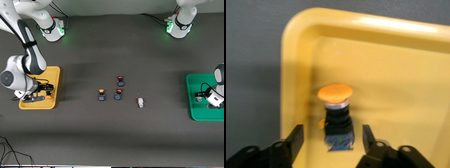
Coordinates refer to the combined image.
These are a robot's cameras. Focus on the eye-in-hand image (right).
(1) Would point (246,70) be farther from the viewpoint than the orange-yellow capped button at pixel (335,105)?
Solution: Yes.
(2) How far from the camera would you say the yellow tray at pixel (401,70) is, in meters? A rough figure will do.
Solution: Roughly 0.17 m from the viewpoint.
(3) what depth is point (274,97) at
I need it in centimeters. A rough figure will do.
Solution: The depth is 18 cm.
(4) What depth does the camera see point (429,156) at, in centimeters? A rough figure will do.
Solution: About 20 cm from the camera.
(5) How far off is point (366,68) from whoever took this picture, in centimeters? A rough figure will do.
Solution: That's 17 cm.
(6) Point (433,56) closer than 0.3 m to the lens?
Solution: Yes.
